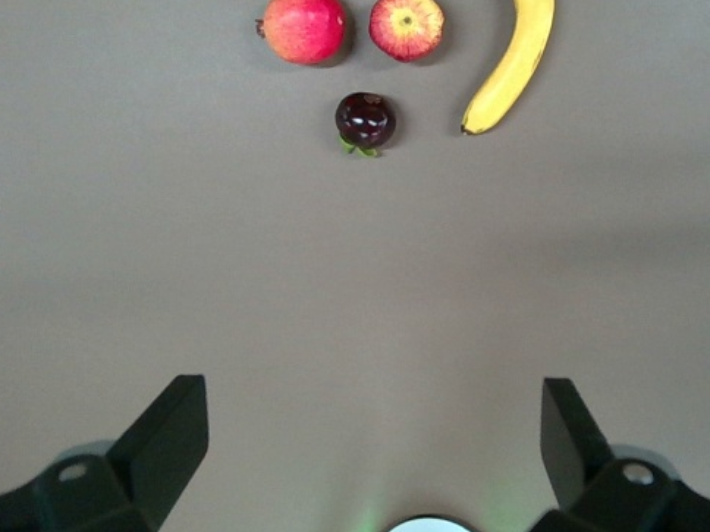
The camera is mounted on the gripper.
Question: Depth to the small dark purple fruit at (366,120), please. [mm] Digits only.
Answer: 560

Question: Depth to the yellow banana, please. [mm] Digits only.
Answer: 555

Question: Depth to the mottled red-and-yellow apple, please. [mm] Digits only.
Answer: 531

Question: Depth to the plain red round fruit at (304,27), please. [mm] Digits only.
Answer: 530

